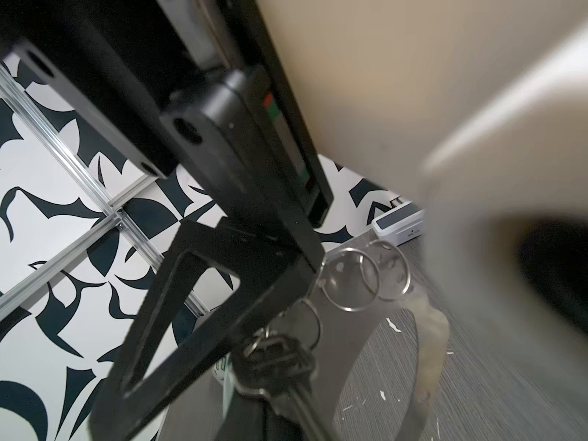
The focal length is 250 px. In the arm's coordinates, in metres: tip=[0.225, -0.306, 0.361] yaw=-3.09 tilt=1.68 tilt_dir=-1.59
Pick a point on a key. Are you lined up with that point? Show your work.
Key: at (277, 366)
Where the gripper would land, going straight down: (259, 353)
Offset right in the picture ≈ 0.011 m
Offset up in the picture ≈ -0.016 m
Picture right, in the arm's axes = (cos(yaw), sin(yaw)) = (cos(-3.09), sin(-3.09)) = (-0.999, -0.052)
Picture up, in the arm's axes = (-sin(yaw), cos(yaw)) = (0.052, -0.999)
Move = offset right × picture right + offset up × picture up = 0.011 × (-0.999, -0.052) + (-0.016) × (0.052, -0.999) = (-0.012, 0.015) m
Goal = tip + move = (0.225, -0.306) + (-0.012, 0.015) = (0.213, -0.291) m
Length of the move = √((-0.012)² + 0.015²) = 0.019 m
Lined up (within 0.02 m)? 0.019 < 0.02, so yes
